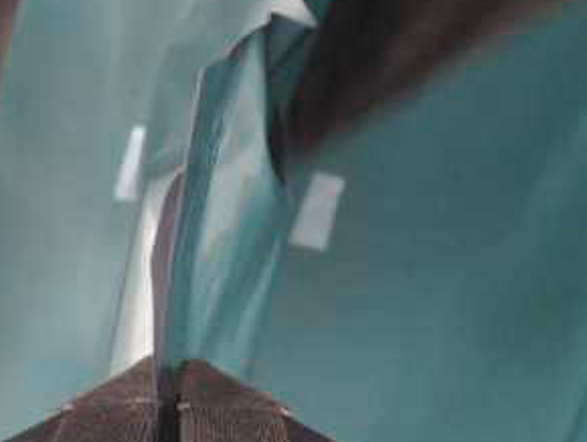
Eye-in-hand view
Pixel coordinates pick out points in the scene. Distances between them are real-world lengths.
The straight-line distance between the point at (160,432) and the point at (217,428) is 0.4 inches.
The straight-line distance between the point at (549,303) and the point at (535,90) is 2.2 inches.
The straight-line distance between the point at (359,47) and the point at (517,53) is 1.5 inches.
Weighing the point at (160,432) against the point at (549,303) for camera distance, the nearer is the point at (160,432).
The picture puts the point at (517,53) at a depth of 12.4 inches.
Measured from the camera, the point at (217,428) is 4.7 inches away.
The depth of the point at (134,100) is 11.8 inches.
